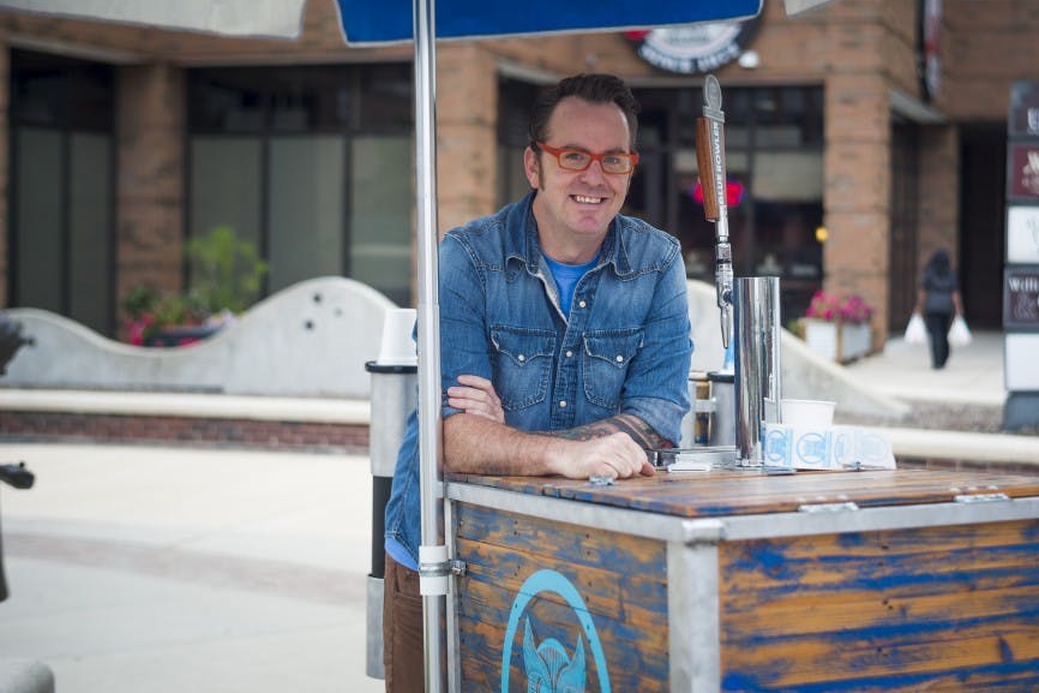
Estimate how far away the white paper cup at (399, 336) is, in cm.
459.4
